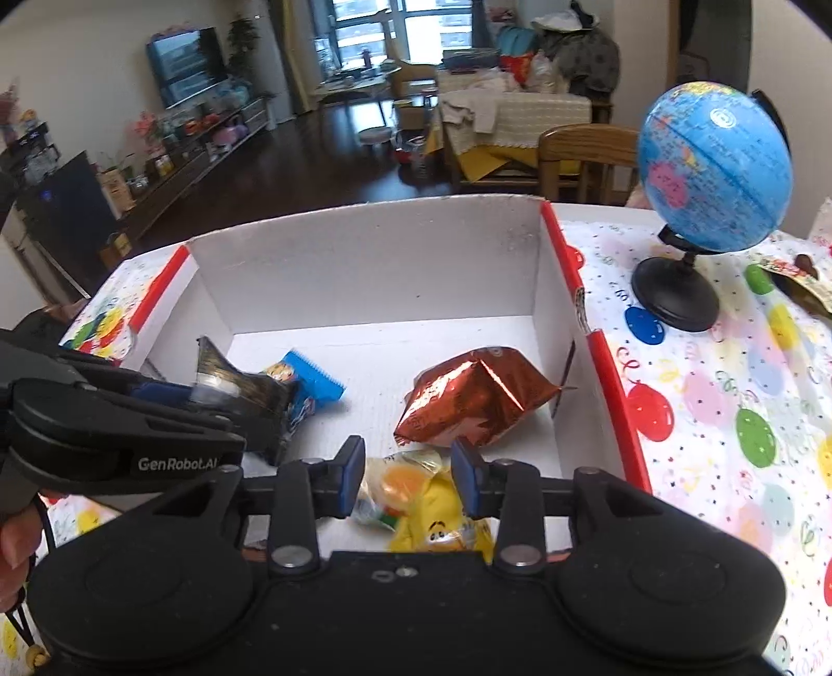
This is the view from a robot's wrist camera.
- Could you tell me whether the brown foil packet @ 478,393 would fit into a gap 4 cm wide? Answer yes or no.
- no
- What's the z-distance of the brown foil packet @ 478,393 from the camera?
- ~20.4 cm
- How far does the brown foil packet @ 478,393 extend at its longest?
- ~8.5 cm
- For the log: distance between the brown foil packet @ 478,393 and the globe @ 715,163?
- ~22.0 cm
